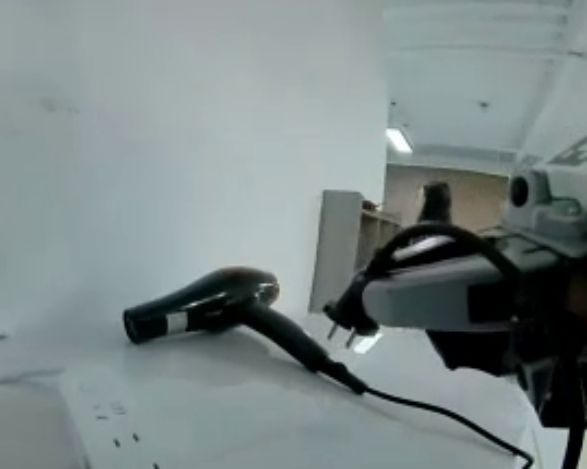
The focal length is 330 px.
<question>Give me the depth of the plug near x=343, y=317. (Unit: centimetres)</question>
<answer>Looks like 19.7 cm.</answer>
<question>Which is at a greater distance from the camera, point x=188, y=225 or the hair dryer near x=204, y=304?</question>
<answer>My answer is point x=188, y=225.</answer>
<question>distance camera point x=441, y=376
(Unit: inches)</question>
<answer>About 17.9 in.</answer>
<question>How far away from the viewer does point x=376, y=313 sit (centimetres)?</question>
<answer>It's roughly 18.5 cm from the lens.</answer>
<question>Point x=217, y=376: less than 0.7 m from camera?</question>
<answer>yes</answer>
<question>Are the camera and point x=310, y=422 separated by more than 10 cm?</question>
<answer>yes</answer>
